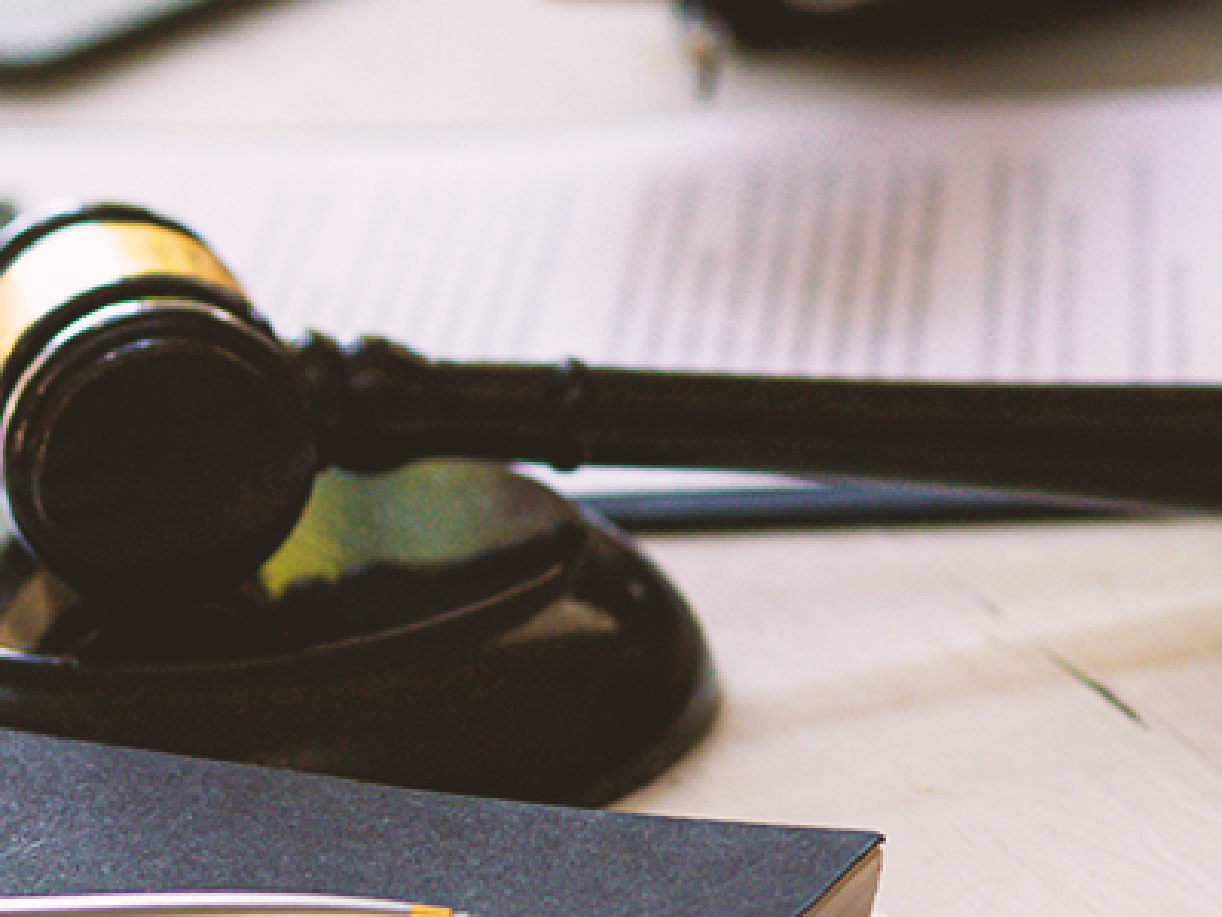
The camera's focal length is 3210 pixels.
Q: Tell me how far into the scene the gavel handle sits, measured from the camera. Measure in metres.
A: 0.438
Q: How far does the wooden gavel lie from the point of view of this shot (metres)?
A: 0.405
